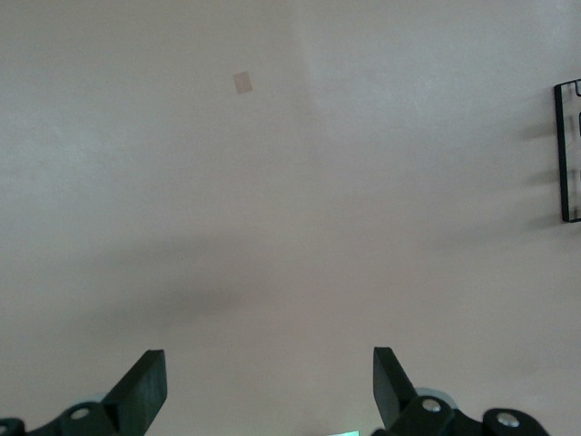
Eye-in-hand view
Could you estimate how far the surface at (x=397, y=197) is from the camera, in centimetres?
Roughly 57.7 centimetres.
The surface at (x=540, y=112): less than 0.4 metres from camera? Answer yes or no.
No.
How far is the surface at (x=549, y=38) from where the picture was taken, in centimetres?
Roughly 53.9 centimetres.
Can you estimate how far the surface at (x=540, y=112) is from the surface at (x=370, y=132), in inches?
Roughly 10.8 inches.
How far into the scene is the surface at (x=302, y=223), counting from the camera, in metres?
Roughly 0.581 metres.
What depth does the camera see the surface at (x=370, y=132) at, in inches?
Roughly 21.9 inches.
